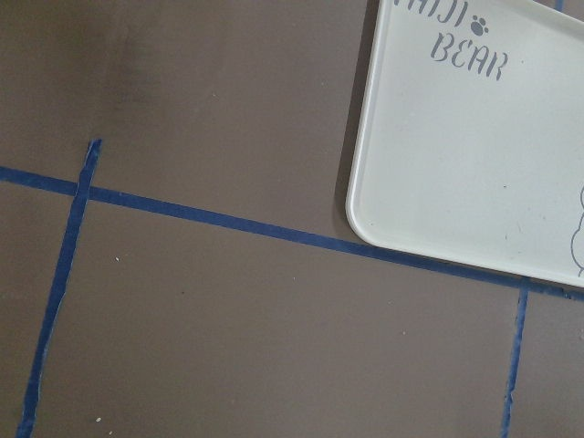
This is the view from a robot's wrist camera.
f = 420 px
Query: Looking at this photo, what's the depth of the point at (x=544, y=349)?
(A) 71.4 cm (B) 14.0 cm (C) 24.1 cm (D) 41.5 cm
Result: (D)
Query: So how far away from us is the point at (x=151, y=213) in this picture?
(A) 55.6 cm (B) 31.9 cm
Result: (B)
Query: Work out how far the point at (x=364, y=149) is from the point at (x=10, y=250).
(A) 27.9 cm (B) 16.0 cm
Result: (A)
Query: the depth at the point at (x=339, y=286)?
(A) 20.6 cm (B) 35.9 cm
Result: (B)
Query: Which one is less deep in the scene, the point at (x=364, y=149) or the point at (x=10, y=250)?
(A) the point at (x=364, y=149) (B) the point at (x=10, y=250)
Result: (B)
